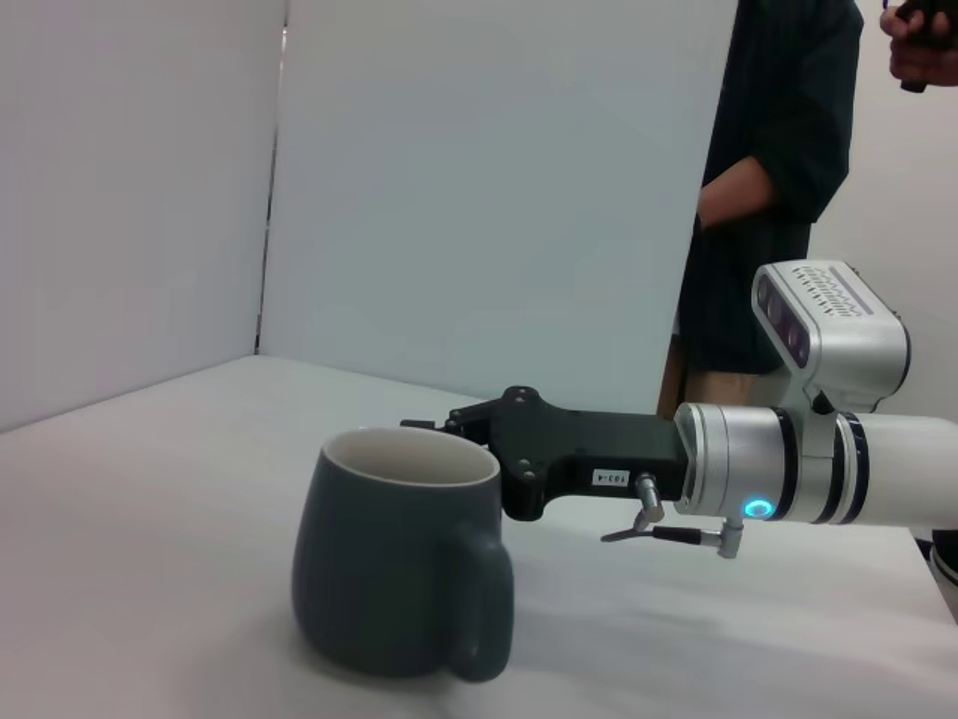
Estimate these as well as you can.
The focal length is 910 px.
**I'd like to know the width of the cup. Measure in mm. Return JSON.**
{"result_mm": 94}

